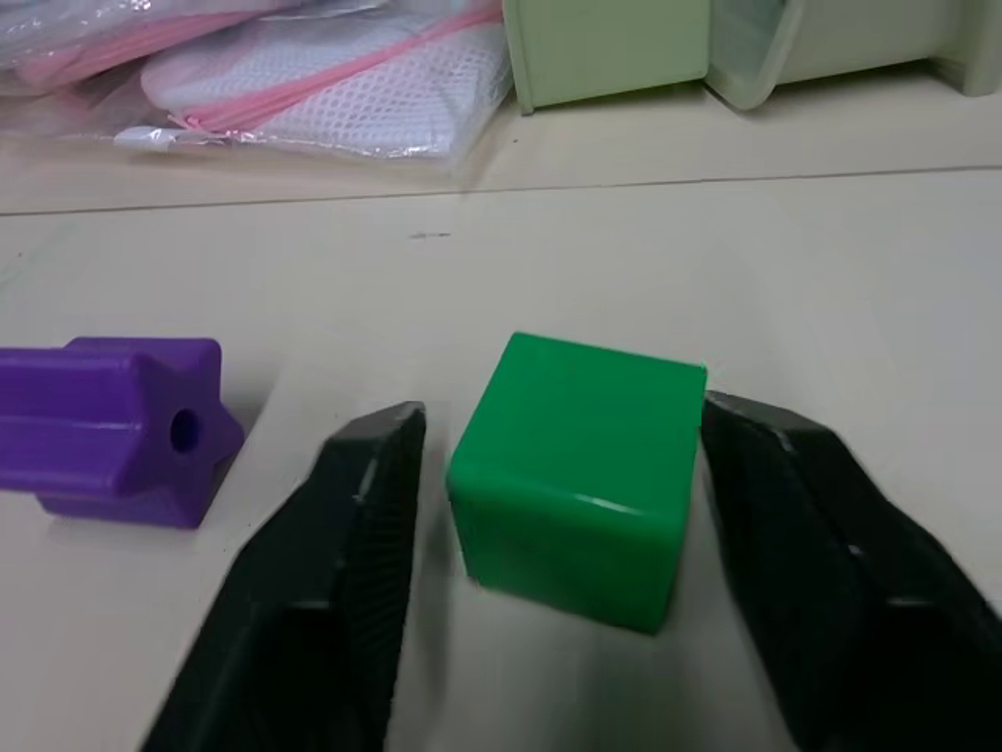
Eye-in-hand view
### Across, is the dark green block located at (x=580, y=470) bigger than 40 millimetres? Reply YES or NO.
NO.

### farther from camera: the purple star-shaped block located at (x=118, y=423) or the dark green block located at (x=580, y=470)?
The purple star-shaped block lies farther out.

